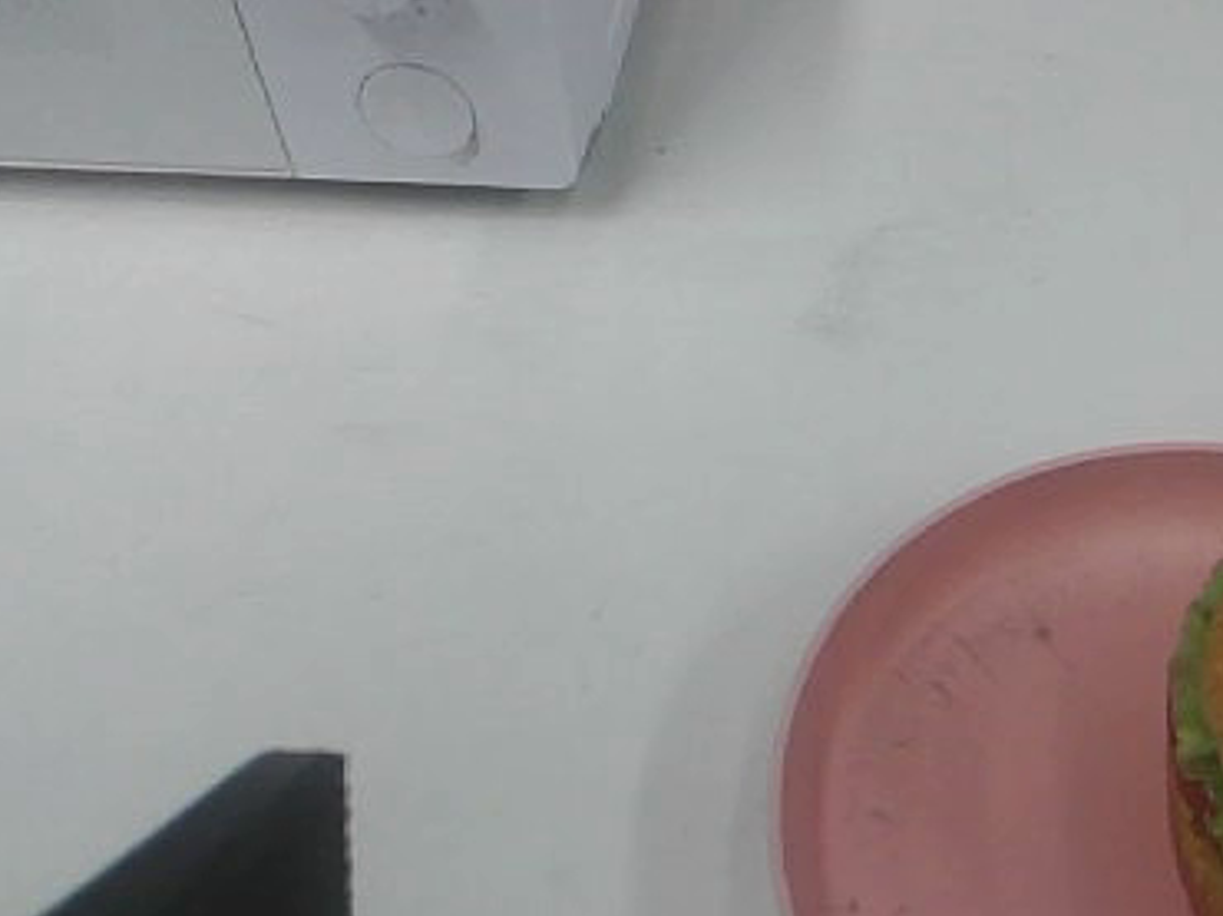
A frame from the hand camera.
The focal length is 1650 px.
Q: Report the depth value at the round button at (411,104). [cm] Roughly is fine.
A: 51 centimeters
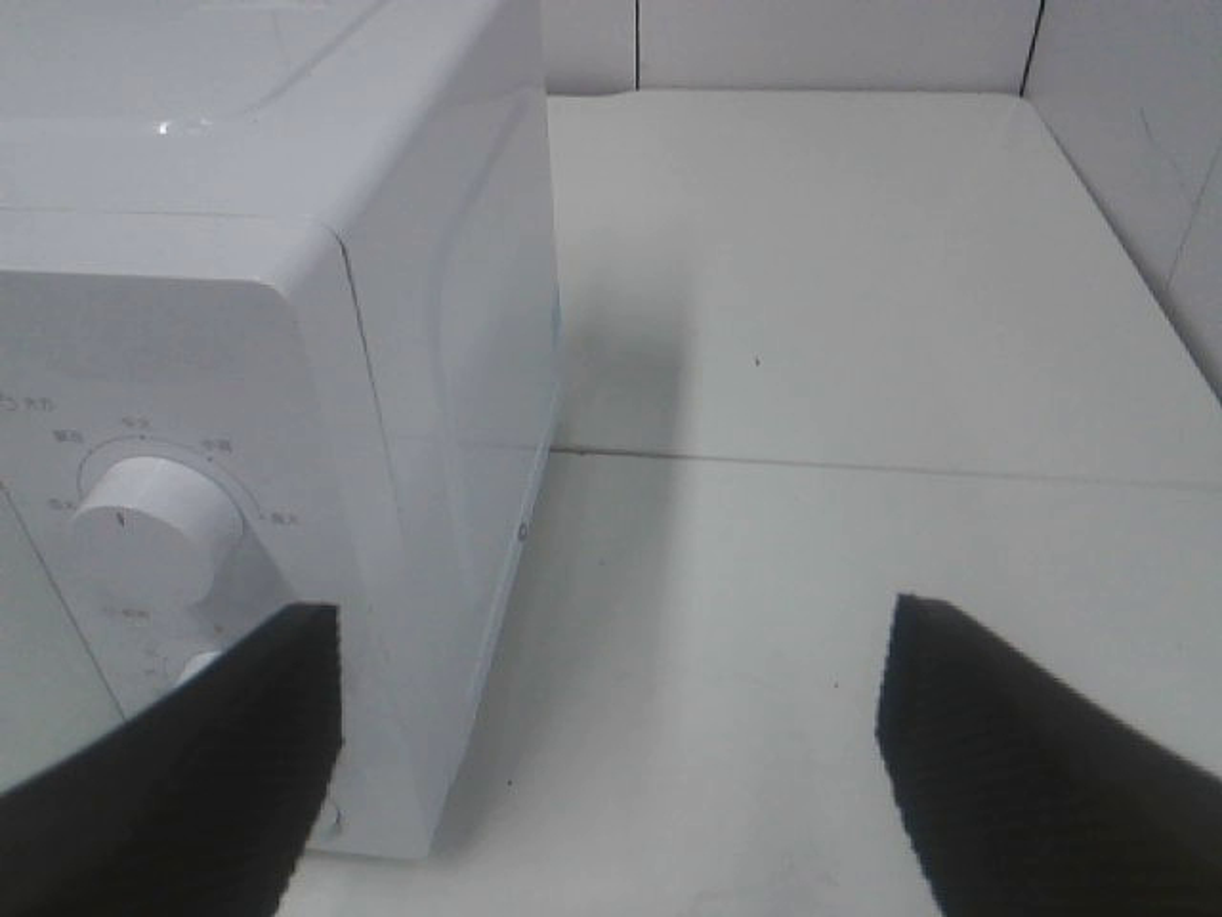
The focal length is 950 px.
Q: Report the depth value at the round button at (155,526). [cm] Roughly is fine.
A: 23 centimeters
